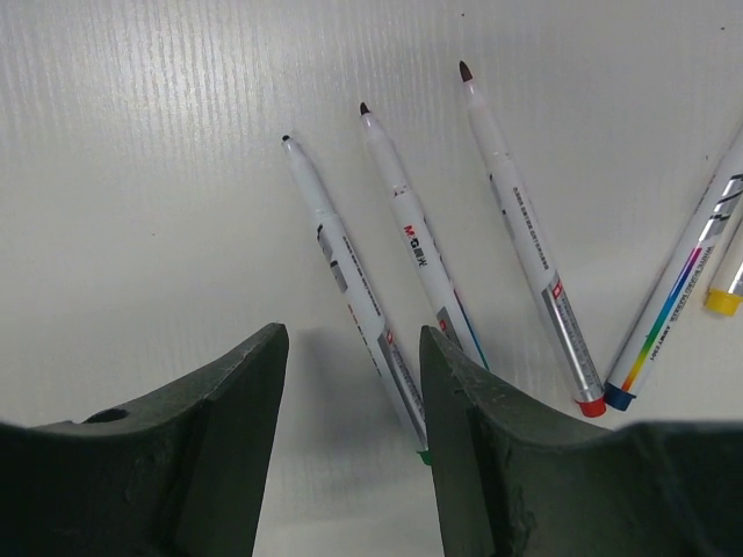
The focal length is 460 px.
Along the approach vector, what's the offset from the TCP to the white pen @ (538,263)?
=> 25 mm
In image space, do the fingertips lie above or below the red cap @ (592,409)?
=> above
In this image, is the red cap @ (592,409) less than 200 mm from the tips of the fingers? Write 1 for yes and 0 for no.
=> 1
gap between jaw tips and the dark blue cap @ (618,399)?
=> 94 mm
